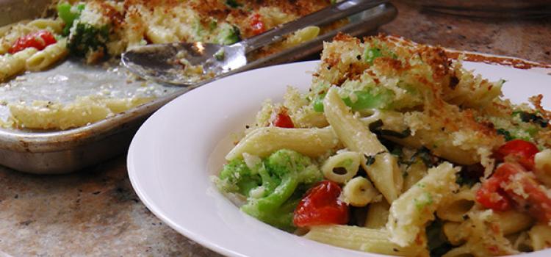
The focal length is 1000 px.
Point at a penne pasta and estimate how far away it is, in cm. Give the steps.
Location: (286, 142)
Endpoints: (225, 156), (337, 139)
Apparent size = sqrt((337 - 225)^2 + (156 - 139)^2) = 113 px
True size: about 5.1 cm
Distance from the camera = focal length * true size / apparent size = 1000 * 5.1 / 113 = 45.1 cm
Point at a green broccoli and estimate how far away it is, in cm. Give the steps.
Location: (271, 185)
Endpoints: (222, 189), (322, 178)
Apparent size = sqrt((322 - 222)^2 + (189 - 178)^2) = 101 px
True size: about 4.4 cm
Distance from the camera = focal length * true size / apparent size = 1000 * 4.4 / 101 = 43.6 cm
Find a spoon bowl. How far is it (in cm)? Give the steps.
Location: (184, 61)
Endpoints: (123, 62), (246, 59)
Apparent size = sqrt((246 - 123)^2 + (62 - 59)^2) = 123 px
True size: about 7.9 cm
Distance from the camera = focal length * true size / apparent size = 1000 * 7.9 / 123 = 64.2 cm
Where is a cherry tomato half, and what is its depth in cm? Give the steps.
Location: (322, 206)
Endpoints: (293, 219), (340, 194)
Apparent size = sqrt((340 - 293)^2 + (219 - 194)^2) = 53 px
True size: about 2.3 cm
Distance from the camera = focal length * true size / apparent size = 1000 * 2.3 / 53 = 43.4 cm
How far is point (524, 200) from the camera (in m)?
0.407
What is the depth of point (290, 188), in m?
0.432
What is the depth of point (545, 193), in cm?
40.2
